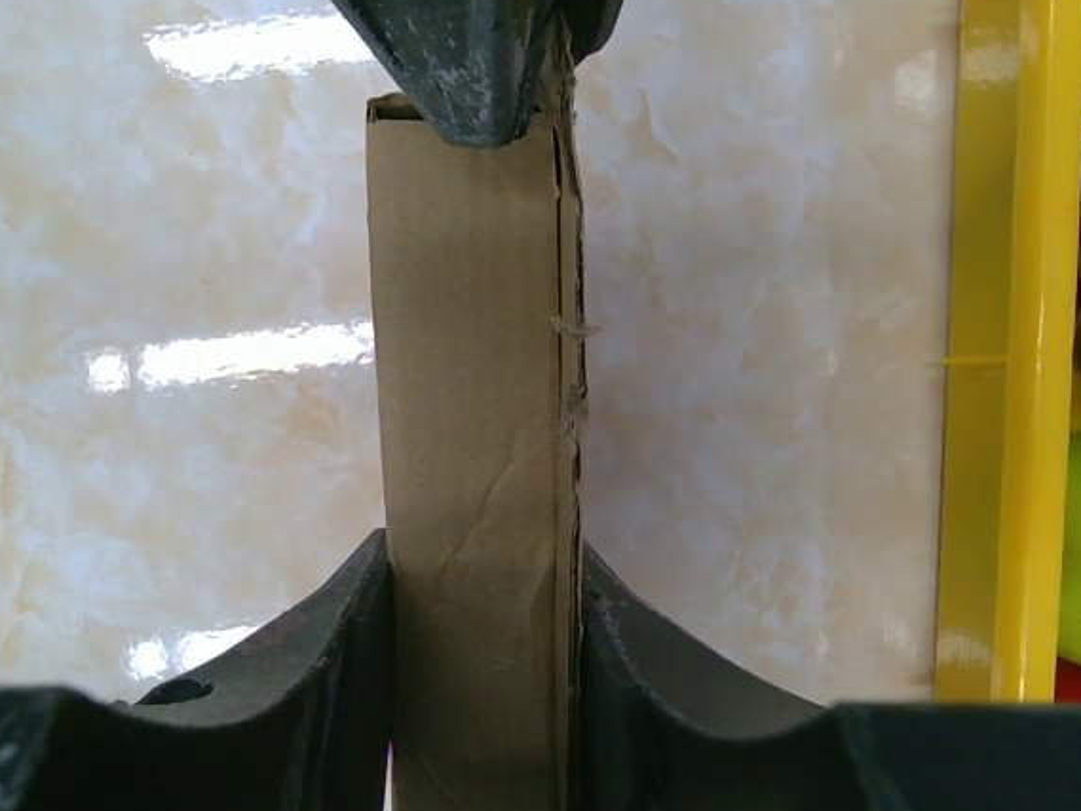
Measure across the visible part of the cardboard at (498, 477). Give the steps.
Physical span ≈ 3.1 cm
Endpoints: (385, 482), (579, 474)
Span in pixels = √((579 - 385)² + (482 - 474)²) = 194 px
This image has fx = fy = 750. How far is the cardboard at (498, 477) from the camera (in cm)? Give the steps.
Depth = focal length · physical span / span in pixels = 750 · 3.1 / 194 = 12.0 cm
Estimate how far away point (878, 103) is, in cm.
25.9
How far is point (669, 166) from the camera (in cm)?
25.9
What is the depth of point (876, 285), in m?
0.264
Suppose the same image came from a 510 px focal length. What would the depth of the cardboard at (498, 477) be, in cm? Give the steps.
Depth = focal length · physical span / span in pixels = 510 · 3.1 / 194 = 8.1 cm
